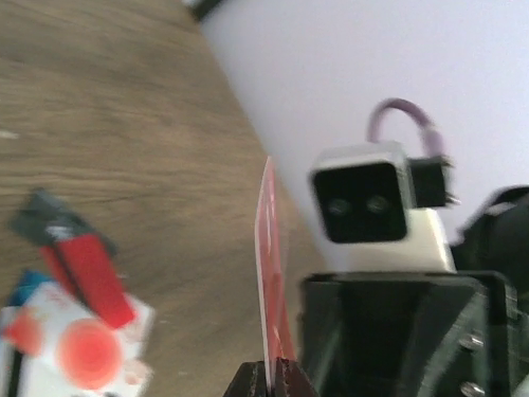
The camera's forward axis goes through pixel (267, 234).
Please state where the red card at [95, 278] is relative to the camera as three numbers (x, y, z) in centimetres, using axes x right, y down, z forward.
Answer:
(-14.5, 3.8, 34.9)
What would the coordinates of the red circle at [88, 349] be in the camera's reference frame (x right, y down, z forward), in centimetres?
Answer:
(-13.6, 8.8, 31.3)
